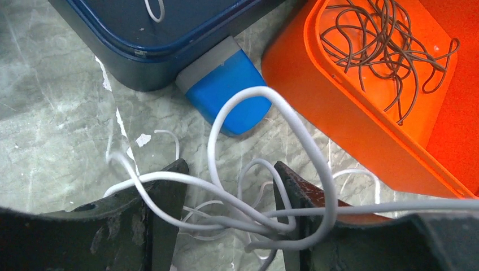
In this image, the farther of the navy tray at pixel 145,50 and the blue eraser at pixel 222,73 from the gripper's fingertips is the navy tray.
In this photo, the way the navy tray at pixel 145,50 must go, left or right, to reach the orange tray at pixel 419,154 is right.
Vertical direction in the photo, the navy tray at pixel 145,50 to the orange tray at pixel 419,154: down.
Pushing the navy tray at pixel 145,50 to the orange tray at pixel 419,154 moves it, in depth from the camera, farther
